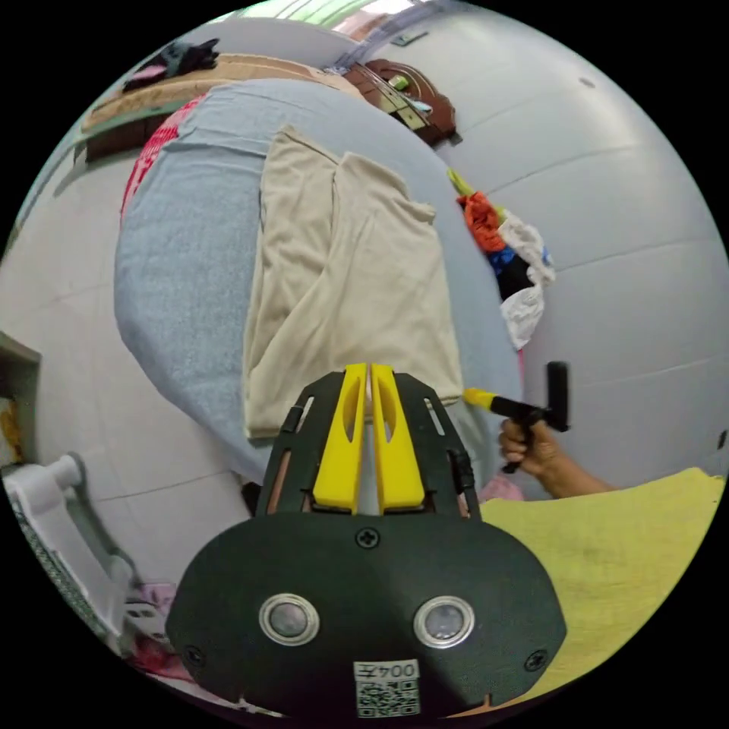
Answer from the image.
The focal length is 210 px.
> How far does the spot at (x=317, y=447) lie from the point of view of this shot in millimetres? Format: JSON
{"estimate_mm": 74}
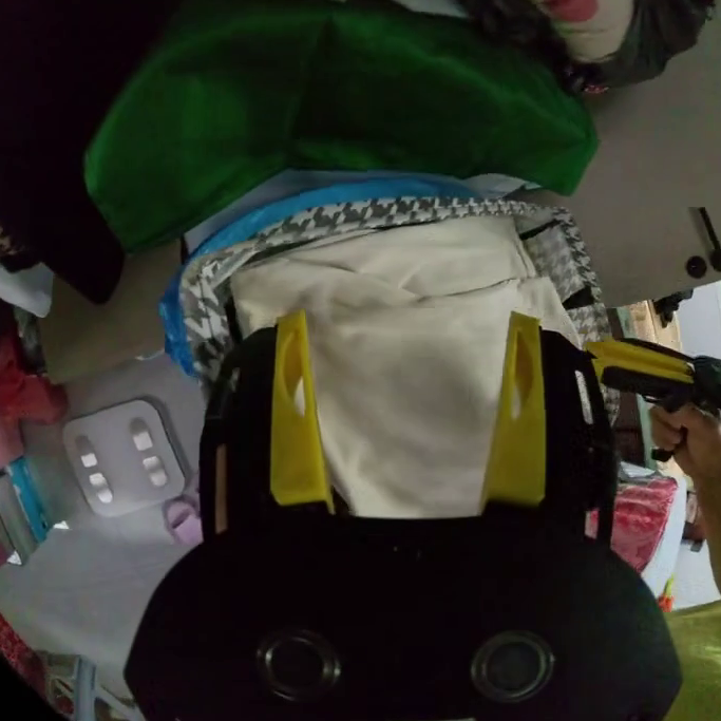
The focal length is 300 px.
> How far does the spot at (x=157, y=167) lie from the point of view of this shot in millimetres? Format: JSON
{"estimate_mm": 175}
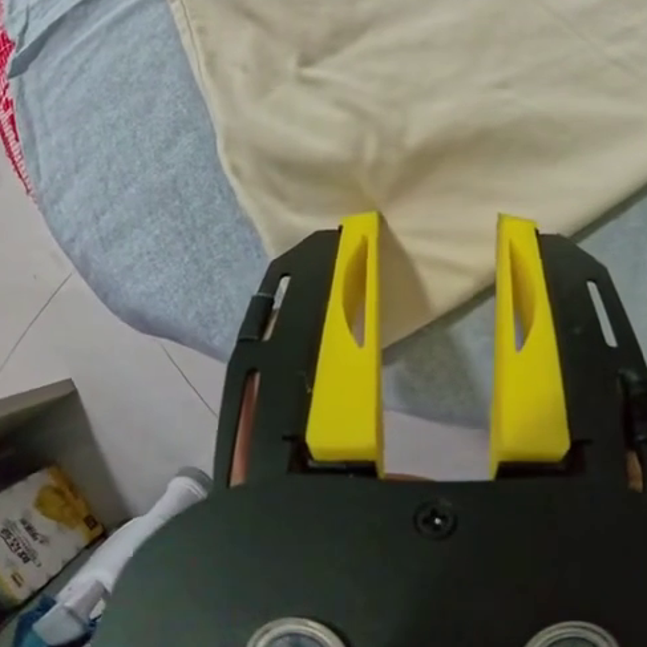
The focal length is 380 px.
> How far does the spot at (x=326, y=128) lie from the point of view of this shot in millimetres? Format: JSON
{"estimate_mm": 162}
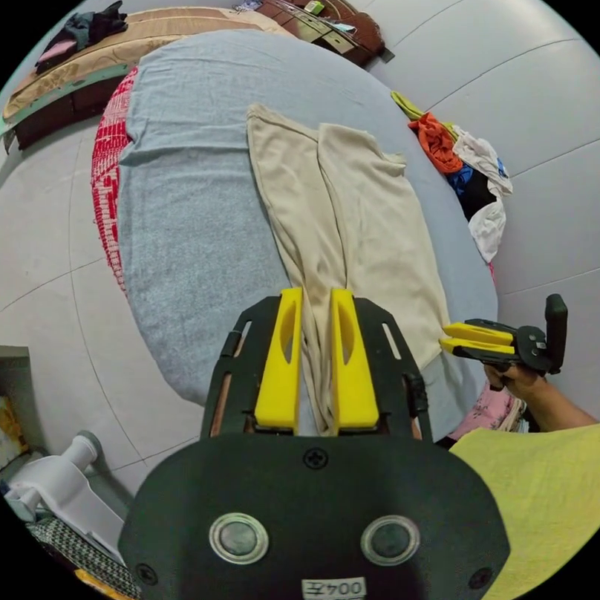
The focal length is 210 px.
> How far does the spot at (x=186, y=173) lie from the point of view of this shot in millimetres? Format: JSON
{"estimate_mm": 165}
